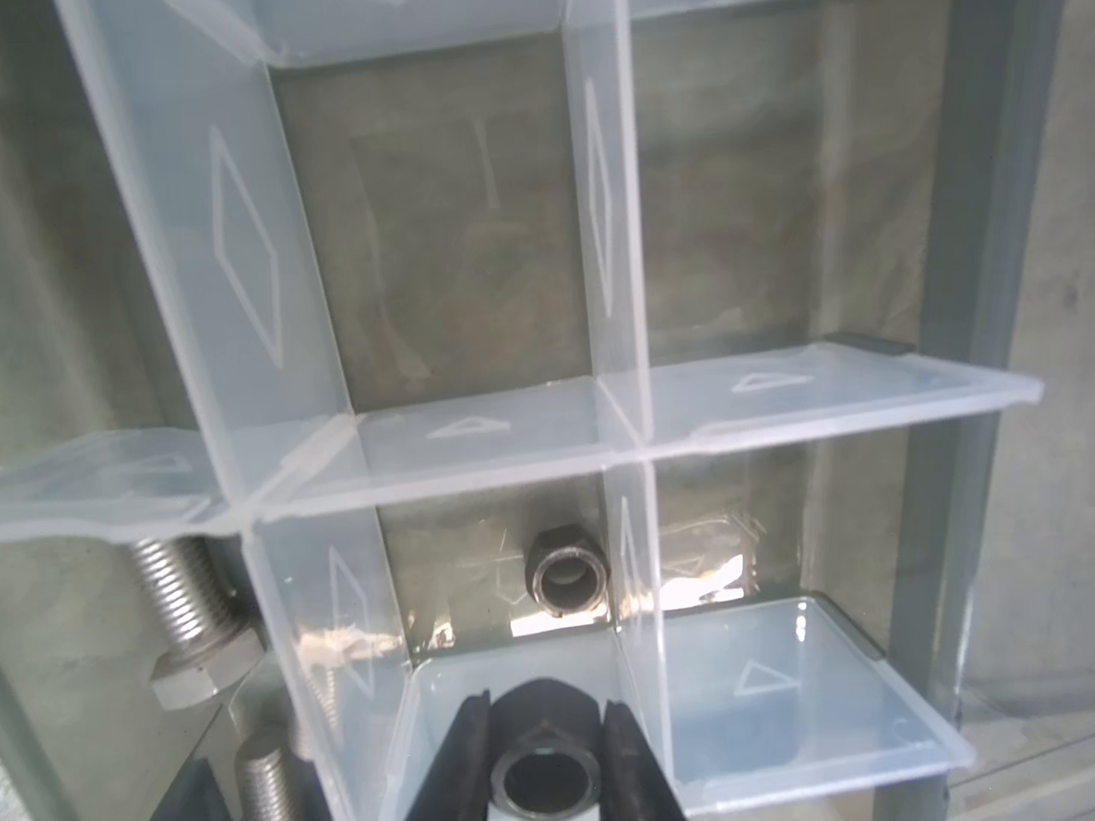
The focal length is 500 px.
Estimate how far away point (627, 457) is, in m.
0.081
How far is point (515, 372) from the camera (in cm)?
13.1
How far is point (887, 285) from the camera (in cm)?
13.1
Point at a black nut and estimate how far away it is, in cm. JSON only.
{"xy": [544, 736], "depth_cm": 7.8}
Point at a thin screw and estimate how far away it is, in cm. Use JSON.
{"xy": [261, 761], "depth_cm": 14.2}
